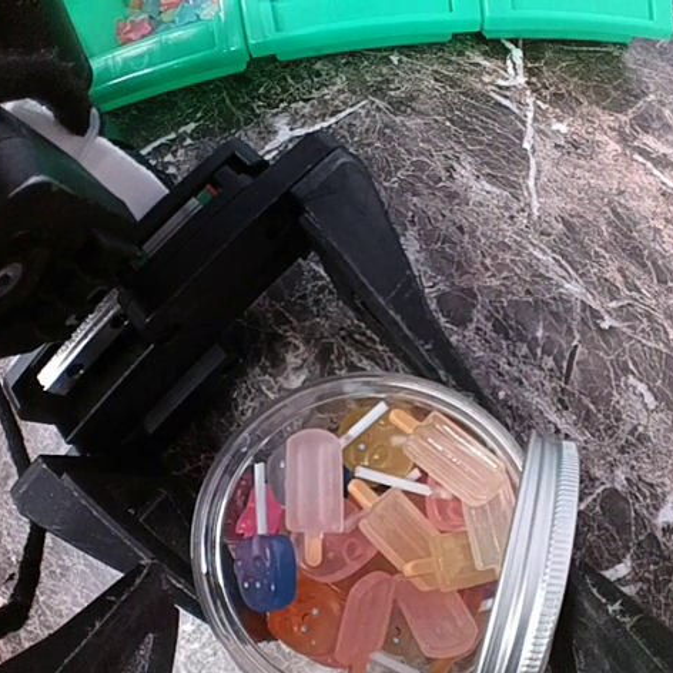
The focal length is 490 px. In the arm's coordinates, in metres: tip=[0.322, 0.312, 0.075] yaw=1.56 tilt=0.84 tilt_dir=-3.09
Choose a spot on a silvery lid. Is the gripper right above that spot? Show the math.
Silvery lid: pixel (541, 541)
Going straight down, the gripper lands at: (366, 583)
Gap right in the image ≈ 0.036 m
Gap up in the image ≈ 0.009 m
Image right, in the arm's axes = (cos(yaw), sin(yaw)) = (cos(1.56), sin(1.56)) = (0.011, 1.000)
Image up, in the arm's axes = (-sin(yaw), cos(yaw)) = (-1.000, 0.011)
Move = gap right × image right + gap up × image up = 0.036 × (0.011, 1.000) + 0.009 × (-1.000, 0.011) = (-0.009, 0.036) m
Goal = tip + move = (0.322, 0.312) + (-0.009, 0.036) = (0.313, 0.348) m
Length of the move = √((-0.009)² + 0.036²) = 0.037 m
Lined up (within 0.02 m)? 0.037 ≥ 0.02, so no
